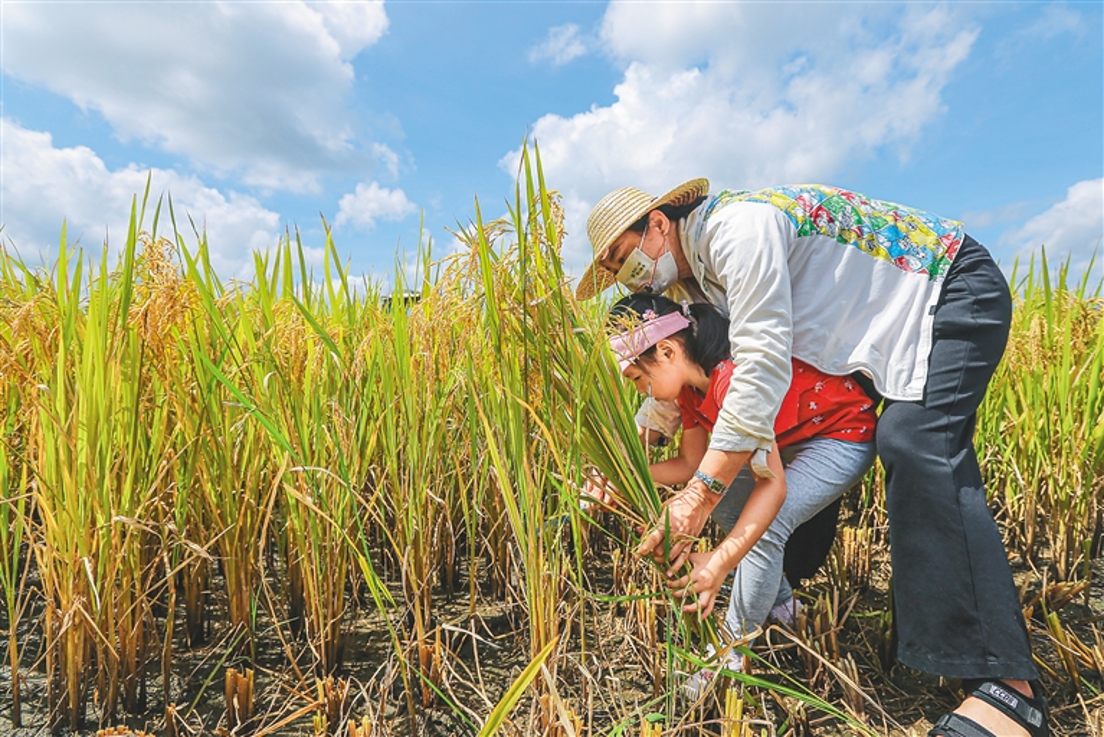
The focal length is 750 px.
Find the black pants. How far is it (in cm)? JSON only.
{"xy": [953, 495], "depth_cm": 143.2}
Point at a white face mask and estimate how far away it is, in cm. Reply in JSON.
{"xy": [648, 269], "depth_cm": 153.8}
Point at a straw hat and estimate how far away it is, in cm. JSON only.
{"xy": [621, 222], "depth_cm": 149.8}
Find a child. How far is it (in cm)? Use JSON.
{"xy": [801, 448], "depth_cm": 162.6}
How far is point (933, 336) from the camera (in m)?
1.51
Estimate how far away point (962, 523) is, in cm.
142.7
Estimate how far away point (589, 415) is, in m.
1.31
